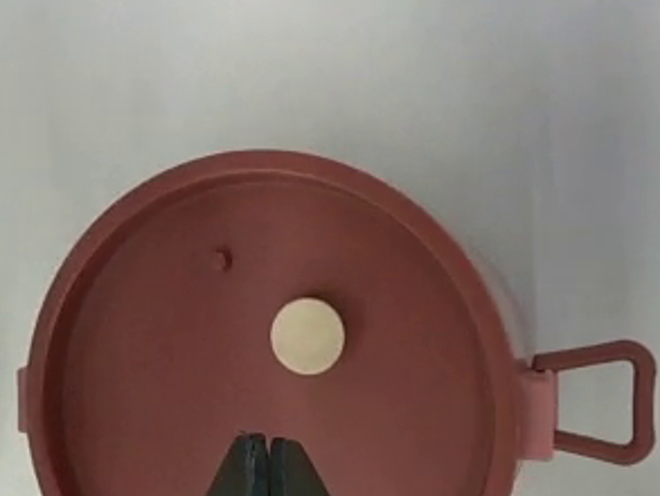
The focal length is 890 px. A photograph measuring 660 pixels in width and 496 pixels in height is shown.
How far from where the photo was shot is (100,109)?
0.448m

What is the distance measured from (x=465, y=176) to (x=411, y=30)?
2.79 inches

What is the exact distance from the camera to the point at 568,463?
37.7cm

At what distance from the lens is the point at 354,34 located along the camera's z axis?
1.367ft

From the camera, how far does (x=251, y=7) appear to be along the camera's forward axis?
431 millimetres

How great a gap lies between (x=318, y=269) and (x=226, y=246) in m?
0.028

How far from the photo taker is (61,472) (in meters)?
0.257

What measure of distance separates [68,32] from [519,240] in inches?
9.80

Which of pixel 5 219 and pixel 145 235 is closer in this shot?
pixel 145 235

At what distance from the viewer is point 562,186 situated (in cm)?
38.8

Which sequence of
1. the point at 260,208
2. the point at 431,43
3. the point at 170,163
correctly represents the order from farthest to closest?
the point at 170,163
the point at 431,43
the point at 260,208

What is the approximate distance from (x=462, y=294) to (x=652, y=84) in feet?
0.649

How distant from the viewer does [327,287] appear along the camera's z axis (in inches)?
9.65

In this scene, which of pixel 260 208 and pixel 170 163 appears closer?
pixel 260 208

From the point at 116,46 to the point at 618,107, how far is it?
0.240m

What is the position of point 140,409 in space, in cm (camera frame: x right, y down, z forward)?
(-5.7, 4.8, 25.8)

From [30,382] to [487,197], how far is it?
218 mm

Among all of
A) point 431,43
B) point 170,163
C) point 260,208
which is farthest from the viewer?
point 170,163

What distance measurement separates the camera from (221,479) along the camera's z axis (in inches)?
4.65

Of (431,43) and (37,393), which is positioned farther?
(431,43)

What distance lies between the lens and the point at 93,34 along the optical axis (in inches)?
17.78

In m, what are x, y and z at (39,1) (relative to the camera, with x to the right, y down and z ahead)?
(-0.151, -0.127, 0.462)

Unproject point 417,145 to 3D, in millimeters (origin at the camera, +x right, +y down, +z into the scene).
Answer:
(39, -45, 405)
